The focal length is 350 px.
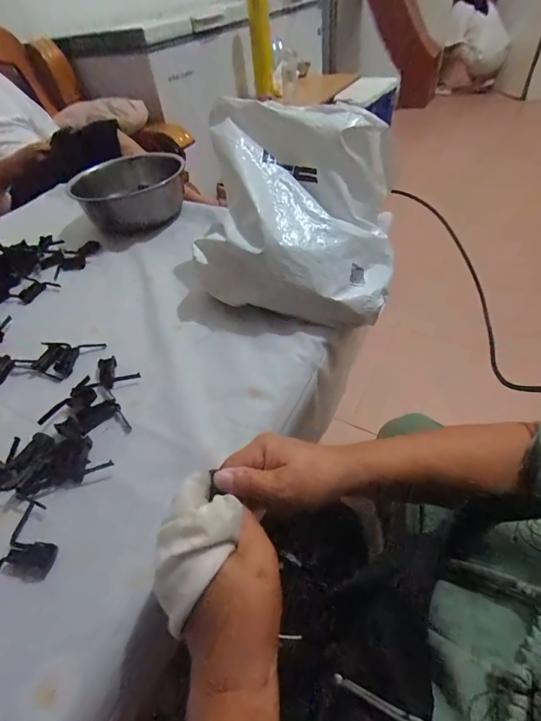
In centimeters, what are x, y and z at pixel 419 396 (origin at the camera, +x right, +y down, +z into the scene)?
(46.6, 11.4, 110.1)

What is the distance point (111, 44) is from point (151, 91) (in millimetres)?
284

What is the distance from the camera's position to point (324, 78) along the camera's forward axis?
2132 mm

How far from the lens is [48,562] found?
12.56 inches

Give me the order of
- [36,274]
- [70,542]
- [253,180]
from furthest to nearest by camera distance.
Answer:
[36,274]
[253,180]
[70,542]

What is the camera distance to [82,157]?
1.133 m

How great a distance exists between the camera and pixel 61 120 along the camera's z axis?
144.4 cm

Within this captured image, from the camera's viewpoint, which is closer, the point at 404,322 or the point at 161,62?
the point at 404,322

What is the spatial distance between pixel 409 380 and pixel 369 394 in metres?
0.133

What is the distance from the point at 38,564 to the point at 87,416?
15.4 centimetres

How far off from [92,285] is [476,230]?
33.44 inches

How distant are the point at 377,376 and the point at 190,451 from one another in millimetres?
832

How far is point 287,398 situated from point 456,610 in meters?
0.256

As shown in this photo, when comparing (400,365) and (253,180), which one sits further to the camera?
(400,365)

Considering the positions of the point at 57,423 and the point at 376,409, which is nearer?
the point at 57,423

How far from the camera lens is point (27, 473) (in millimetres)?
374

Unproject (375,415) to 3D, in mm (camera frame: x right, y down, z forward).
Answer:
(351, 183, 1170)

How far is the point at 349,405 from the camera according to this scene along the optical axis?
1.184 metres

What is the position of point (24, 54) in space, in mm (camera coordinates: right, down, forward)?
(-948, -1180, 1357)

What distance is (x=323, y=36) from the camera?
2182 mm

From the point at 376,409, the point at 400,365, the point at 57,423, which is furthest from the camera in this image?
the point at 376,409

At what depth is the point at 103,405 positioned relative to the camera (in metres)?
0.426

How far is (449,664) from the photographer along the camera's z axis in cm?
20.8
